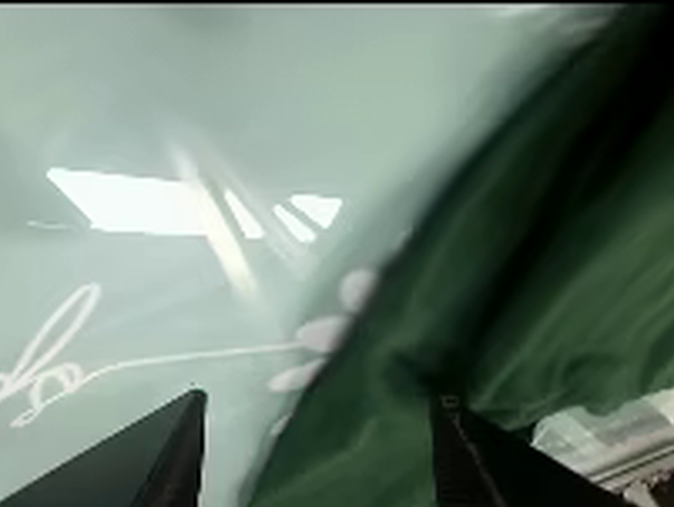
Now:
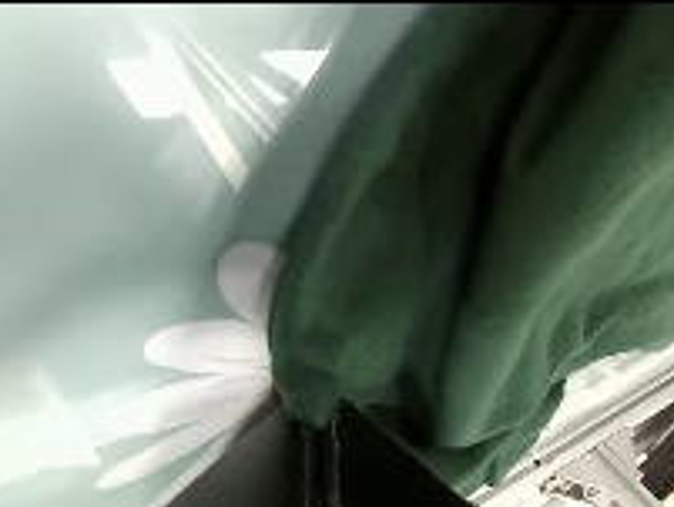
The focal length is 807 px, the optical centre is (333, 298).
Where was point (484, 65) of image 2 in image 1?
[553, 153]
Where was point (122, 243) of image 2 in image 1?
[359, 207]
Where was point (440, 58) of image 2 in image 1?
[533, 143]
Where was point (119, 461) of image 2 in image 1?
[279, 376]
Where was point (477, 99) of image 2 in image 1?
[545, 173]
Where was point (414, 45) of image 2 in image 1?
[524, 131]
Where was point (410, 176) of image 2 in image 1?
[498, 213]
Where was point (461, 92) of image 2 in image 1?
[537, 167]
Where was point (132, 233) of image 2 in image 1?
[365, 202]
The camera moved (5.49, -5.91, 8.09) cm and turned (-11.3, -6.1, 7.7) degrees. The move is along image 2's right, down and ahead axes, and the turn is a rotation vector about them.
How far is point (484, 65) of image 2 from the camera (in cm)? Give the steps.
Same point in image 1: (553, 153)
Lens distortion: small
Without the rotation = (553, 153) rotated by (11.3, 6.1, -7.7) degrees = (630, -66)
Disparity in x = 630 - 484 = 146 px
Pixels from centre = 630 - 333 = 297 px
Depth = (focal length * move right - pixels from centre * move ahead) / disparity = (807 * 5.49 - 297 * 8.09) / 146 = (4430.43 - 2402.73) / 146 = 2027.7 / 146 = 13.9 cm
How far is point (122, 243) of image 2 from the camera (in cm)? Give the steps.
Same point in image 1: (359, 207)
Lens distortion: small
Without the rotation = (359, 207) rotated by (11.3, 6.1, -7.7) degrees = (424, 30)
Disparity in x = 424 - 122 = 302 px
Pixels from centre = 424 - 333 = 91 px
Depth = (focal length * move right - pixels from centre * move ahead) / disparity = (807 * 5.49 - 91 * 8.09) / 302 = (4430.43 - 736.19) / 302 = 3694.24 / 302 = 12.2 cm
